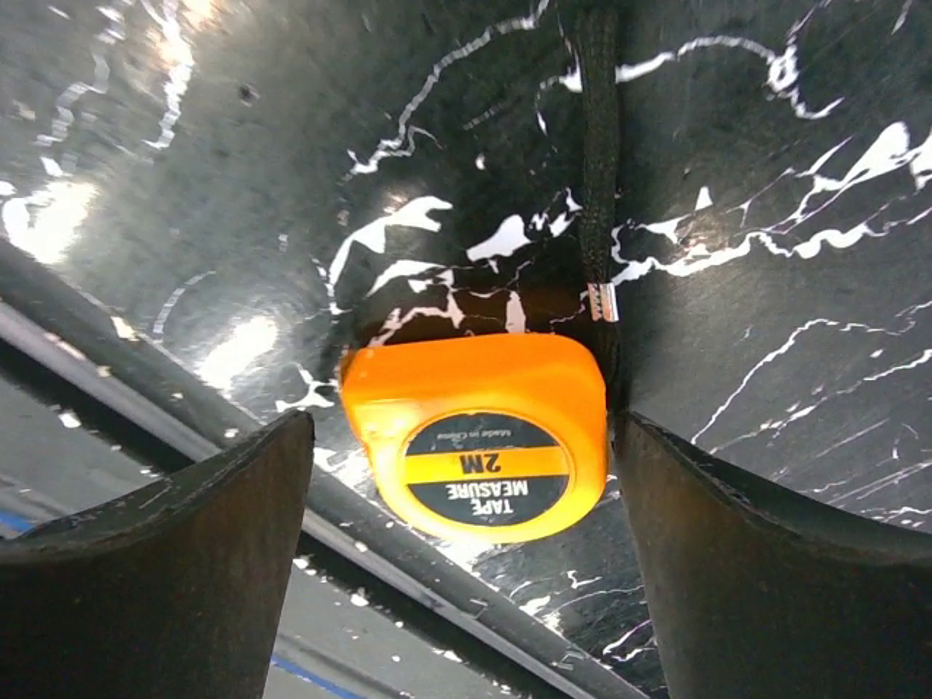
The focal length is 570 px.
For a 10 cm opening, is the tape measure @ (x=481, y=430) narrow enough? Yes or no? yes
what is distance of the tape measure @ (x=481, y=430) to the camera 5.1 in
